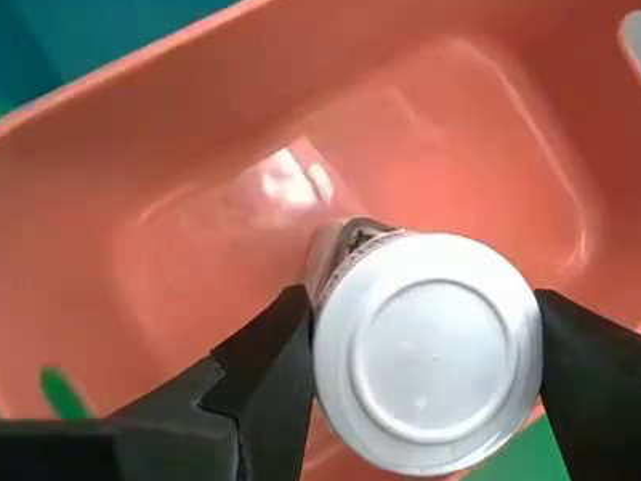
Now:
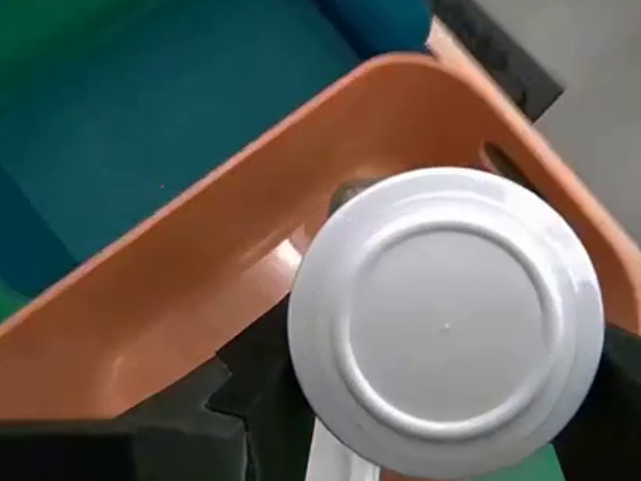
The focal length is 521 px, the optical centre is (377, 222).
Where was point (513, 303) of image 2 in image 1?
moved
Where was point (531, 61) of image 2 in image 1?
hidden
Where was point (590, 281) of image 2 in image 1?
moved
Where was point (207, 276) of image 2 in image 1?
[248, 142]
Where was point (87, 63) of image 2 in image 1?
out of view
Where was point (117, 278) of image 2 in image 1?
[154, 100]
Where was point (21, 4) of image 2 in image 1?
out of view
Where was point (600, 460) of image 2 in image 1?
on the gripper
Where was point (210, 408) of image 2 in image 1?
on the gripper
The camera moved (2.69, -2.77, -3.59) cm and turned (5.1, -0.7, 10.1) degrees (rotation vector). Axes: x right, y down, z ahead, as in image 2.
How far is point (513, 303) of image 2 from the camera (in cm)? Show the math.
In image 1: it moved, so can't triangulate
Depth by eye ≈ 7.4 cm
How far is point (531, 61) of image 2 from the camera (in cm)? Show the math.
In image 1: hidden, so can't triangulate
Depth by eye ≈ 60.7 cm
